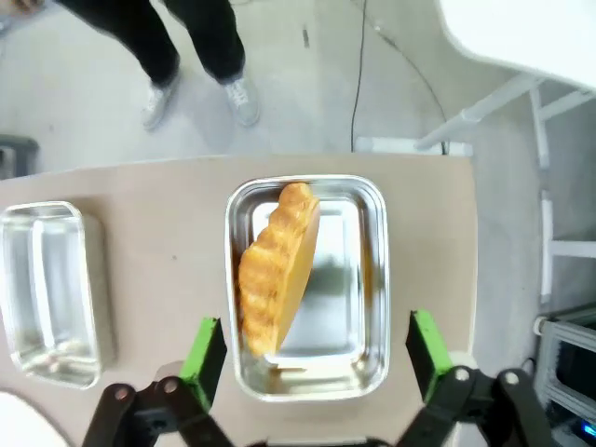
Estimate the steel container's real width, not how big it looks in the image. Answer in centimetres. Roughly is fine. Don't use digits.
thirteen centimetres
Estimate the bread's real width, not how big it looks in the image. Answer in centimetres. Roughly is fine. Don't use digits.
six centimetres
